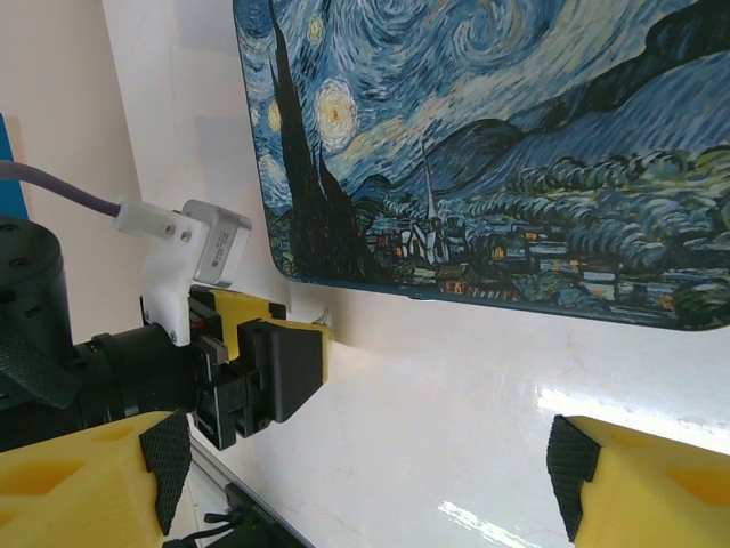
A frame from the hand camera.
Input: In the actual world, the starry-night painted box near 513,148 is how far from point 347,420?
Output: Close to 0.263 m.
Input: Judging by depth only, is the starry-night painted box near 513,148 nearer to the viewer than point 23,230?
Output: yes
Input: How far is point 522,413 from where the picture was taken?
Output: Roughly 0.207 m from the viewpoint.
Input: Say the depth of point 347,420.
Output: 0.325 m, roughly.
Input: Compute the depth of point 115,525 in camera coordinates.
Output: 0.069 m from the camera.
Input: depth of point 554,208
Output: Close to 0.100 m.
Input: Camera-to-point 334,207 range?
Output: That's 0.162 m.
